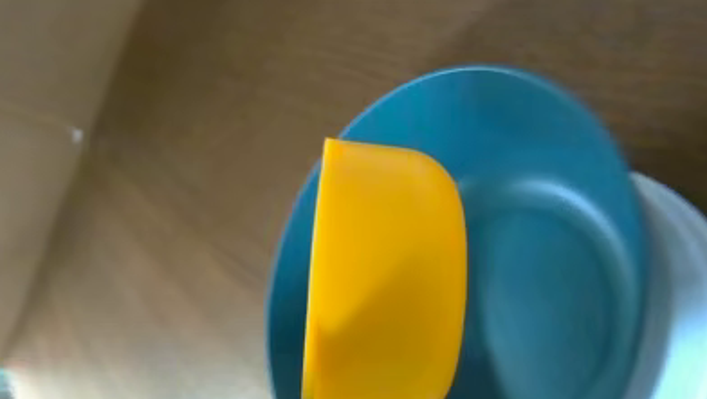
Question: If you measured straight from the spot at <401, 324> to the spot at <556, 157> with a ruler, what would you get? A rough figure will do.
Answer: I get 15 cm.

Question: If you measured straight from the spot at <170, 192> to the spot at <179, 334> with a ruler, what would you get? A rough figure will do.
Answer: I get 17 cm.

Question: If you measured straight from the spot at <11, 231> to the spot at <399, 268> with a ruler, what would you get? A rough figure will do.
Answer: I get 92 cm.

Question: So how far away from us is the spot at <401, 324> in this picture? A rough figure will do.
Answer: Roughly 11 cm from the viewpoint.

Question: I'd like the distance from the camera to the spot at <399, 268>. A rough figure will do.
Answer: The spot at <399, 268> sits about 11 cm away.

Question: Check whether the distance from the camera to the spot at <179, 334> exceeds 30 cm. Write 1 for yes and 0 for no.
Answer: 1

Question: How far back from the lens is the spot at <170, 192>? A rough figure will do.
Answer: I'd estimate 61 cm.

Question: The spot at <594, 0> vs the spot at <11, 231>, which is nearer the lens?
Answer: The spot at <594, 0> is the nearer one.

